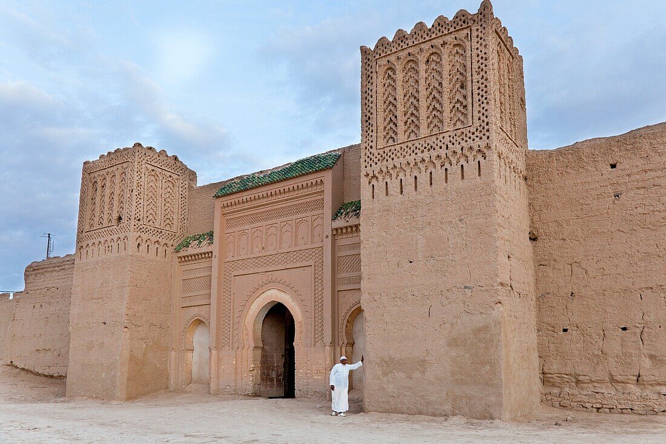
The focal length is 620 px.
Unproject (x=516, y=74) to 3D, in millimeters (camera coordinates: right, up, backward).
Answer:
(2925, 2360, -9828)

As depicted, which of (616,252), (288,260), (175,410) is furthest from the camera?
(288,260)

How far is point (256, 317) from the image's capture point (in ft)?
40.8

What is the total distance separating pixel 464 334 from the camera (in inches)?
314

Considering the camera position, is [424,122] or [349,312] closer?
[424,122]

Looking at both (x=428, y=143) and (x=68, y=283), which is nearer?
(x=428, y=143)

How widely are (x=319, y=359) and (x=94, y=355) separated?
528cm

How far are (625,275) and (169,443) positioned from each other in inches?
242

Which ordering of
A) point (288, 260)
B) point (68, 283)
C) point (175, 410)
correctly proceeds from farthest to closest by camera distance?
point (68, 283)
point (288, 260)
point (175, 410)

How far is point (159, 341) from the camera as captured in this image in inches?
532

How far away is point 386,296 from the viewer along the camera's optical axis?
879 cm

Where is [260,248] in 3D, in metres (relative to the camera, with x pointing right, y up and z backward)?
(-1.49, -0.55, -12.64)

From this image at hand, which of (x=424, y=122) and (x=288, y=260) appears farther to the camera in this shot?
(x=288, y=260)

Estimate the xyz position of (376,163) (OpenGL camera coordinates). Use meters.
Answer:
(0.66, 0.89, -9.38)

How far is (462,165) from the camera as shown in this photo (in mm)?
8492

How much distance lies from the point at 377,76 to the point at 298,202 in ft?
11.5

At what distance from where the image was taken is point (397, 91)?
372 inches

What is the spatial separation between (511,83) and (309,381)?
618cm

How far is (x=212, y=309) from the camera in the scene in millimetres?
12867

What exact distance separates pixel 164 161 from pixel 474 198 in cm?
853

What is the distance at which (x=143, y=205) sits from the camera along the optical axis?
13.7m

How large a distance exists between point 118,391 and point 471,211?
834 cm

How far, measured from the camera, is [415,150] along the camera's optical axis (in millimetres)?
8984
